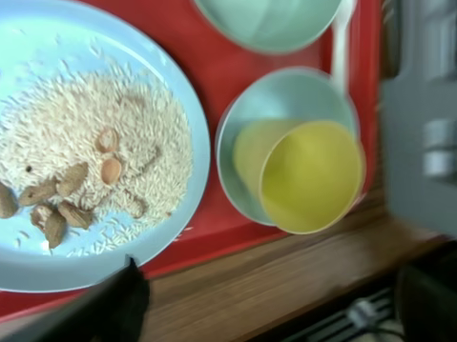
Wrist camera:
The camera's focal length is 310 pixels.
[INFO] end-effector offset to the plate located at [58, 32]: left: 125 millimetres / up: 66 millimetres / forward: 127 millimetres
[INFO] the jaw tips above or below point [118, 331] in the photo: above
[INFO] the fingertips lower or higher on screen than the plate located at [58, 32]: lower
